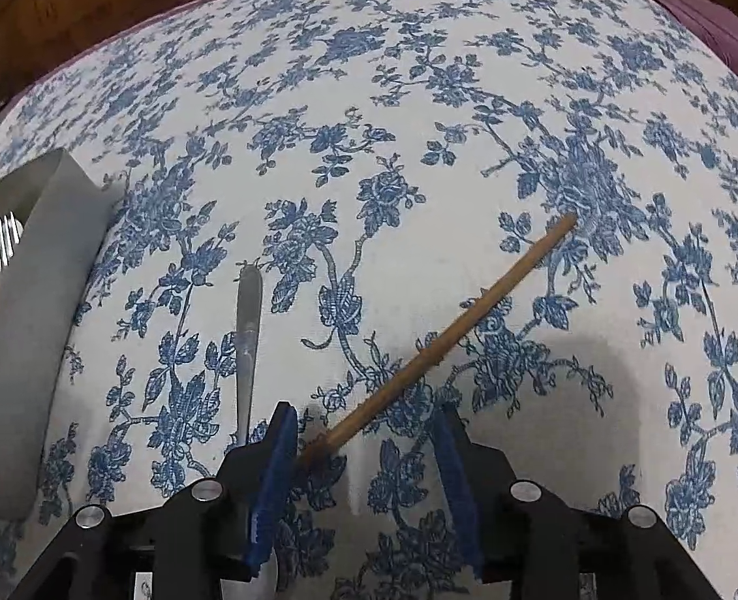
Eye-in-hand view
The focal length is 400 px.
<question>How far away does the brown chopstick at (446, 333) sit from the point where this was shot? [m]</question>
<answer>Around 0.142 m.</answer>
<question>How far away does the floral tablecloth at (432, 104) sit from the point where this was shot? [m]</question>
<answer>Around 0.210 m.</answer>
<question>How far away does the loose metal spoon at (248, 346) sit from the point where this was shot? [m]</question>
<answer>Around 0.152 m.</answer>
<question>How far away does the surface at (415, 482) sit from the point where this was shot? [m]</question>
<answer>Around 0.119 m.</answer>
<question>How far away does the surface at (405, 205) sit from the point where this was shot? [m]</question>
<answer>Around 0.174 m.</answer>
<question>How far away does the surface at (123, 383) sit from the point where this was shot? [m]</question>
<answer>Around 0.153 m.</answer>
